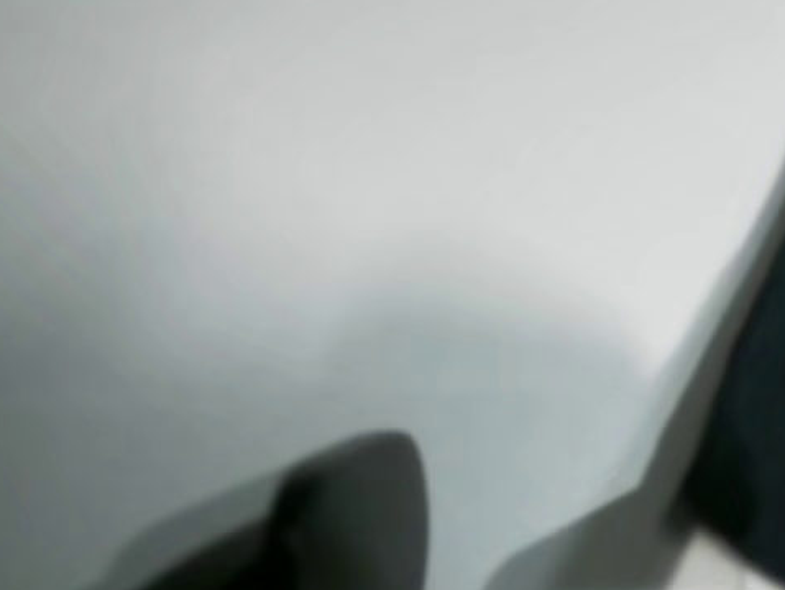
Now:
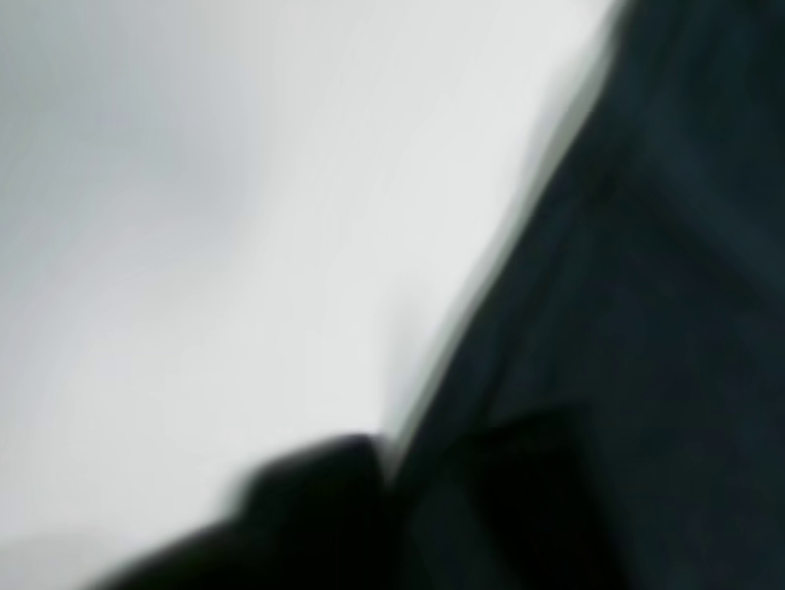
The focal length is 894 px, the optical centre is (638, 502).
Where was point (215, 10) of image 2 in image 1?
out of view
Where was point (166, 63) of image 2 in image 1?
out of view
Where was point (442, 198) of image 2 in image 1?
out of view
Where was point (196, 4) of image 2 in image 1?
out of view
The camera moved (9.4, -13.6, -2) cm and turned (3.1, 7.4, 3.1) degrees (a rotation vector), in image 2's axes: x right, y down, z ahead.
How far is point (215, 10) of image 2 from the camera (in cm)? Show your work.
Match in image 1: out of view, so can't triangulate
Depth by eye: about 19.4 cm
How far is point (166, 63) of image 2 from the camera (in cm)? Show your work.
Match in image 1: out of view, so can't triangulate
Depth by eye: about 18.8 cm
